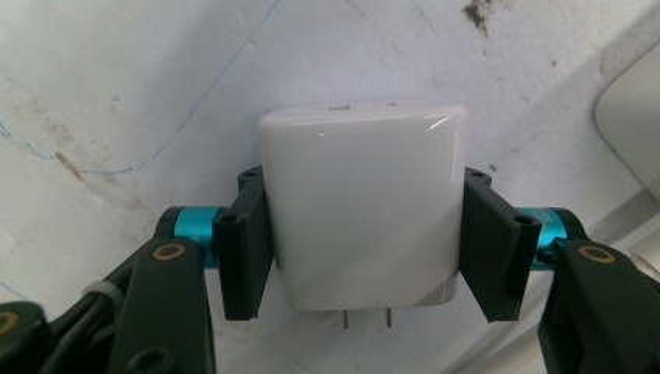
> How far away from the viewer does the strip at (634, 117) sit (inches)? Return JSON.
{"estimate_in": 3.4}
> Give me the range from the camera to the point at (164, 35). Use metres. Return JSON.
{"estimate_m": 0.090}
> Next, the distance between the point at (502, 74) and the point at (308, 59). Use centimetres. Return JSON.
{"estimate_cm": 5.2}
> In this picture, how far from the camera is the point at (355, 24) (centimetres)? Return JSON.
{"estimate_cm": 8.8}
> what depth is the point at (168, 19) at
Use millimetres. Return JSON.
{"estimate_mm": 89}
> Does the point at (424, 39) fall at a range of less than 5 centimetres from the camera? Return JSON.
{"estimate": false}
